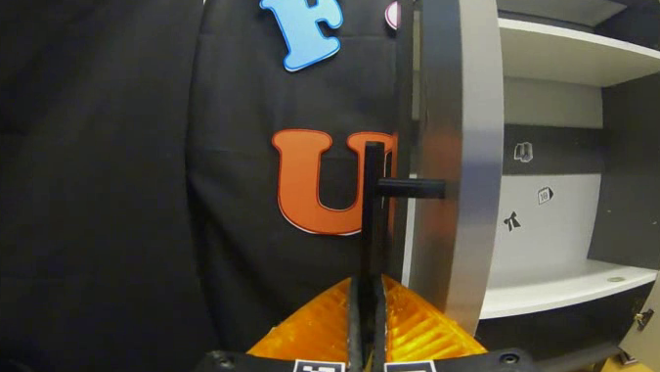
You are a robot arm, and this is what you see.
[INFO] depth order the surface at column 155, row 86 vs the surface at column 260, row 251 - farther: The surface at column 260, row 251
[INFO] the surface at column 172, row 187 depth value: 645 millimetres
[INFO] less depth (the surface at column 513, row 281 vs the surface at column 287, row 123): The surface at column 513, row 281
